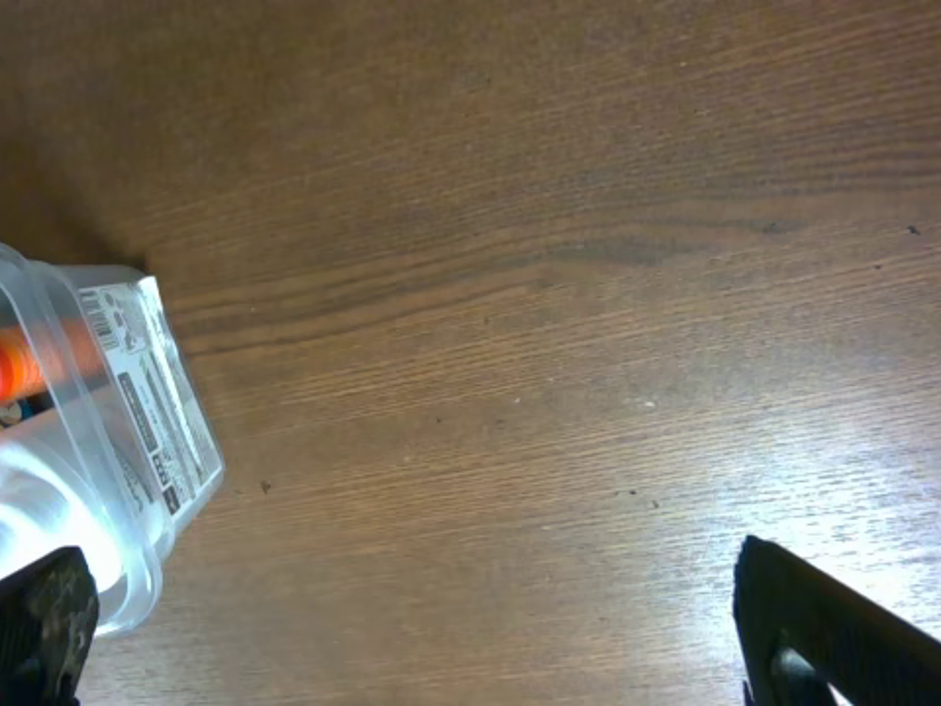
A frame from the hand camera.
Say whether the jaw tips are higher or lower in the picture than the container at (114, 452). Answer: lower
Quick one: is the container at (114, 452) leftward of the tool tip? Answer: yep
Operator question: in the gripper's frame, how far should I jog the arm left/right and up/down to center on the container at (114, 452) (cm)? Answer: left: 9.4 and down: 5.0
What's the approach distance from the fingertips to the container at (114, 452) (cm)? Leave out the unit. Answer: 10.9
